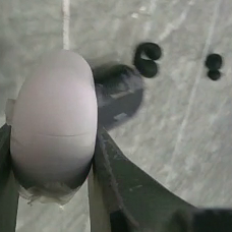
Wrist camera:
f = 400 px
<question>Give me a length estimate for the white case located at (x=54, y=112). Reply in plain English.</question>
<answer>Roughly 4.5 cm at its longest.</answer>
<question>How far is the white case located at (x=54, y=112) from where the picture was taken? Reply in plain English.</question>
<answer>The white case located at (x=54, y=112) sits about 10.4 cm away.</answer>
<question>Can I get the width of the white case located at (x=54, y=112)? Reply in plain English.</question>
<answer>That'd be about 2.4 cm.</answer>
